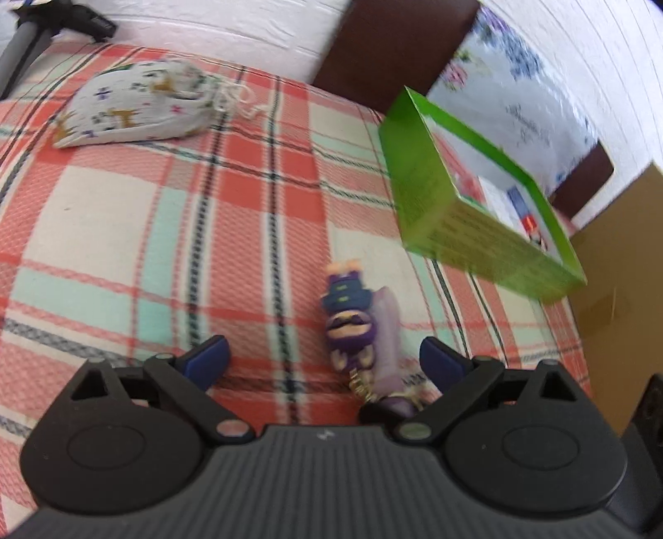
**Work out how far the spot at column 315, row 3 is from the camera's viewpoint. Report lengths in inches. A rough figure will do. Return JSON.**
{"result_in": 11}

**If you stretched a string from the spot at column 423, row 247 straight to the spot at column 450, row 184, how long would it be (inches)? A rough figure will do. Return JSON.**
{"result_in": 2}

**depth of the spot at column 292, row 355
Report lengths in inches. A rough figure will do. Return JSON.**
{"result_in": 6}

**From the spot at column 234, row 171, how far is the spot at column 315, row 3 (inches)? A rough figure will do. Return JSON.**
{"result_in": 11}

**What depth would a depth sensor at the camera report for the spot at column 314, row 306 (inches)? A rough figure will do. Return JSON.**
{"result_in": 7}

